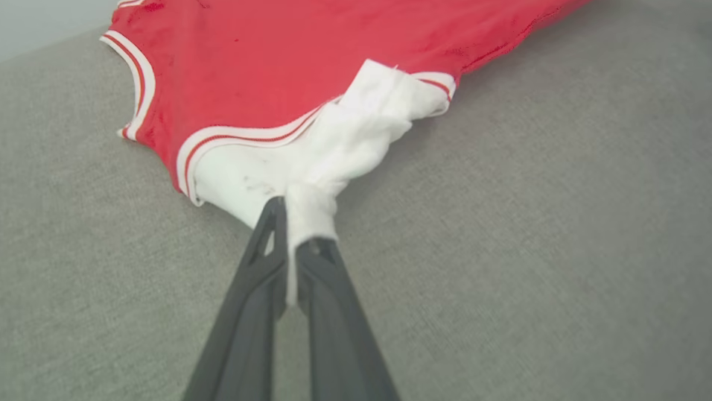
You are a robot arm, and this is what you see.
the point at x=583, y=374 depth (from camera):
17.6 centimeters.
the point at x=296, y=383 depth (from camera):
15.3 centimeters.
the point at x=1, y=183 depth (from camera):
19.5 centimeters.
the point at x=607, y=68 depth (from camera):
27.7 centimeters.
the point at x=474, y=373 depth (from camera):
16.9 centimeters.
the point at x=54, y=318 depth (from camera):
15.6 centimeters.
